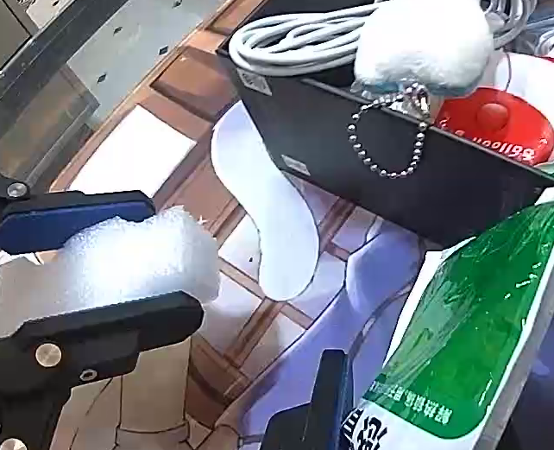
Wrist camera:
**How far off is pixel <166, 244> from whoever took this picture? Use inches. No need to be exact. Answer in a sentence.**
The camera is separated from pixel <166, 244> by 6 inches.

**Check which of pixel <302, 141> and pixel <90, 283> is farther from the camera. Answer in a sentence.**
Between pixel <90, 283> and pixel <302, 141>, the one that lies farther from the camera is pixel <302, 141>.

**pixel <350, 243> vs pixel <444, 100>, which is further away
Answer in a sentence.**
Seen from the camera, of pixel <350, 243> and pixel <444, 100> the further one is pixel <350, 243>.

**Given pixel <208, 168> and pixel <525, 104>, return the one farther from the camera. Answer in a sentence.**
Between pixel <208, 168> and pixel <525, 104>, the one lying at greater depth is pixel <208, 168>.

